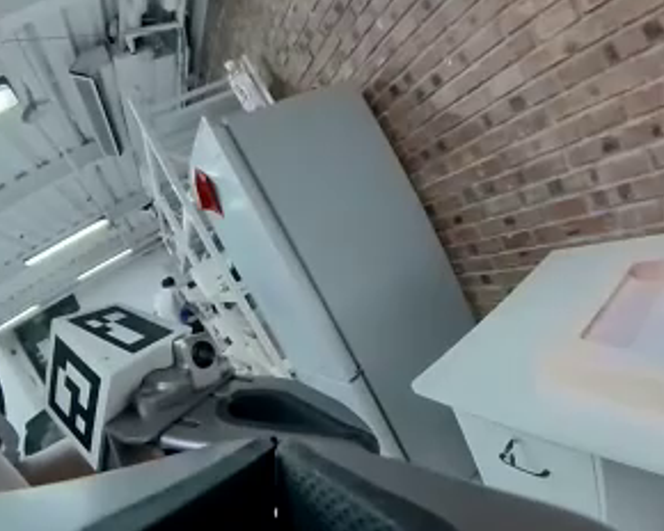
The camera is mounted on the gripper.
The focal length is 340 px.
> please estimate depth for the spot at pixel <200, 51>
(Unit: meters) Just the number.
2.096
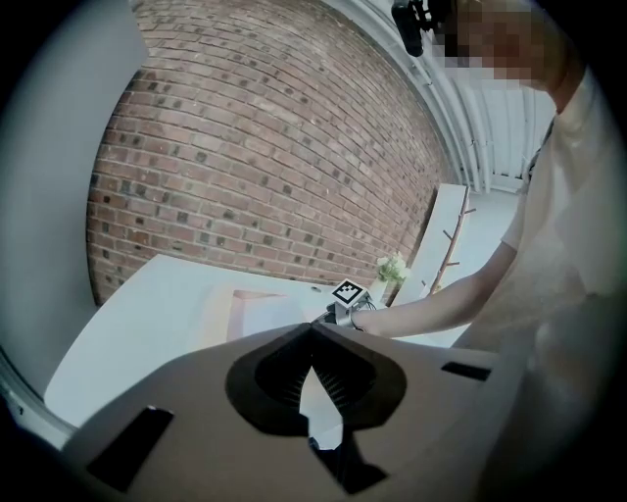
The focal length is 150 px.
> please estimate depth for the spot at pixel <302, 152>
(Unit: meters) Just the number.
0.576
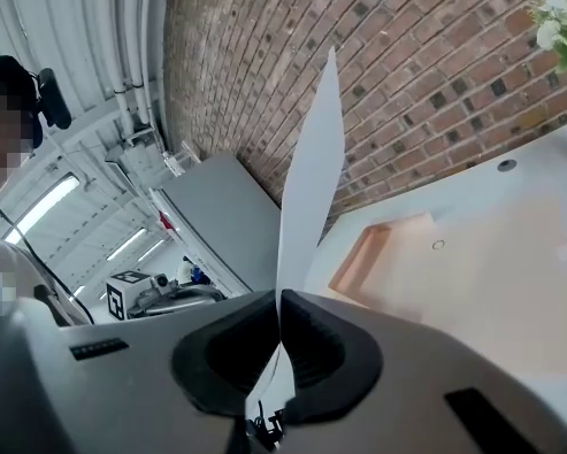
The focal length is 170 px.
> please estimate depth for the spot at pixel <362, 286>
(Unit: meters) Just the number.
0.414
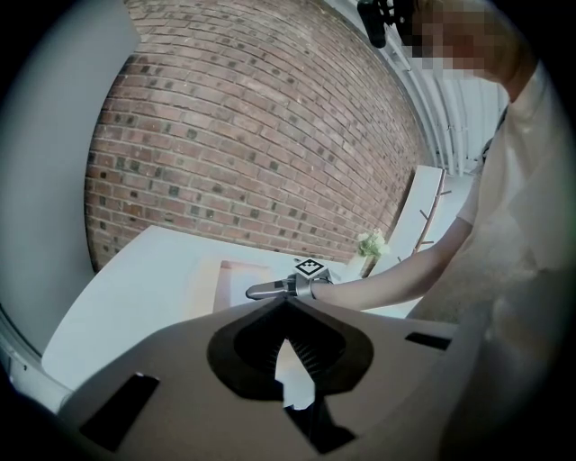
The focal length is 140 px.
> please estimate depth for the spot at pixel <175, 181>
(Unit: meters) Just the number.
0.441
